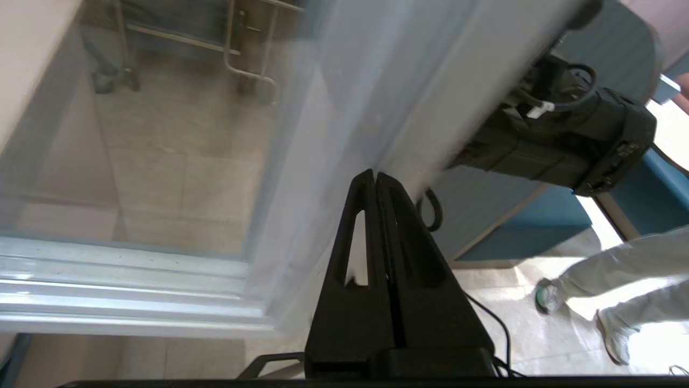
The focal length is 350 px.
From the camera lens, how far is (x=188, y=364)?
3.502 ft
